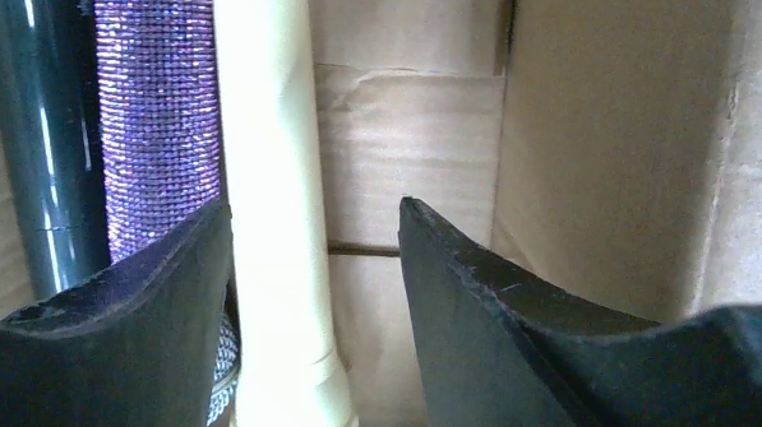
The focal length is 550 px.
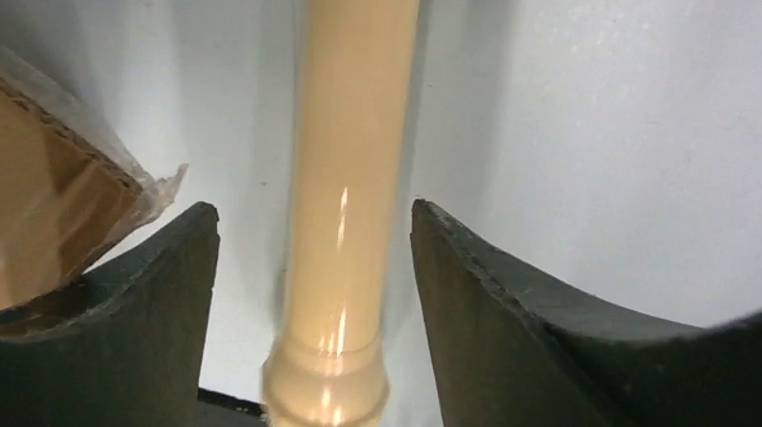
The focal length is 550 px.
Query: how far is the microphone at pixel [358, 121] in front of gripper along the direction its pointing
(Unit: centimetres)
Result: 1.9 cm
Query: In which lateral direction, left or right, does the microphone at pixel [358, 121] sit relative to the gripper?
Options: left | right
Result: right
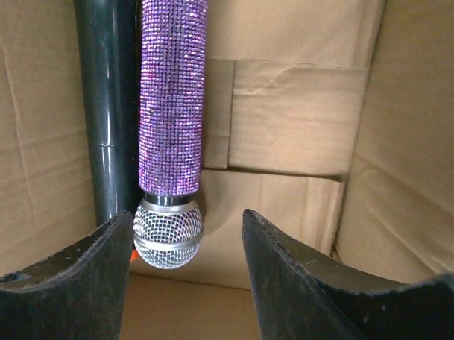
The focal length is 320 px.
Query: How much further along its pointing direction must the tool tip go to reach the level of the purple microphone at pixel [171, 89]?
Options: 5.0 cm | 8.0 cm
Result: 8.0 cm
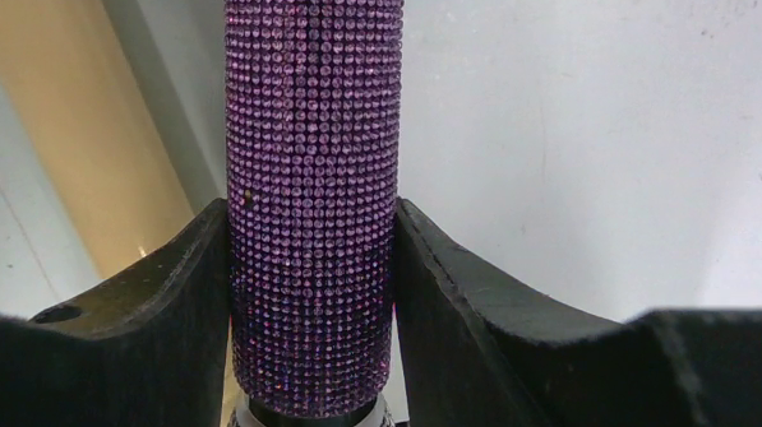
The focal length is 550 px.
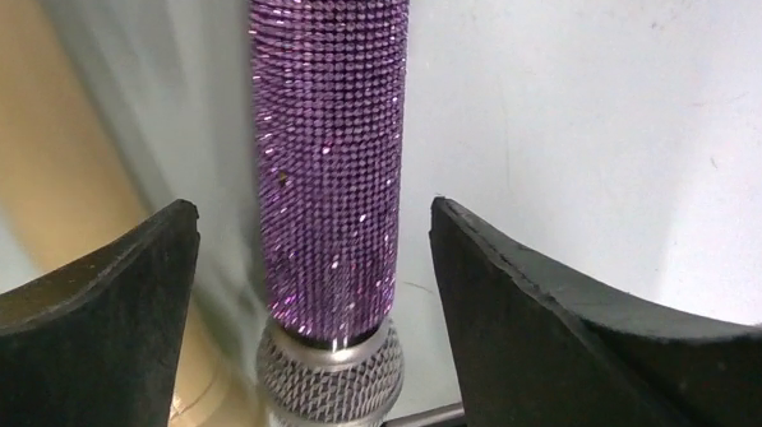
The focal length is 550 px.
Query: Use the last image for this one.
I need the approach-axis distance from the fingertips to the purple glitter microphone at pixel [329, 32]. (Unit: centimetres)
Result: 1.5 cm
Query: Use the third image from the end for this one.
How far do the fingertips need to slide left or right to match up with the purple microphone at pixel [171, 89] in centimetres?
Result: Left by 0.9 cm
